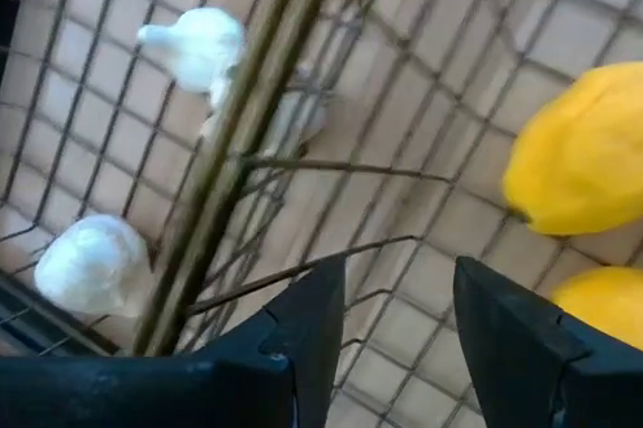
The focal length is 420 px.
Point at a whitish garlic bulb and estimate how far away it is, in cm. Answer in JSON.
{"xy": [94, 275], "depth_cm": 19.4}
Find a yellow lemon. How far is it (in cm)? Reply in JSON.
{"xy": [613, 145], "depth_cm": 12.1}
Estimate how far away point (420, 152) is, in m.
0.186
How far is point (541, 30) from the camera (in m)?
0.167
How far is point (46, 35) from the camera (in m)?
0.227
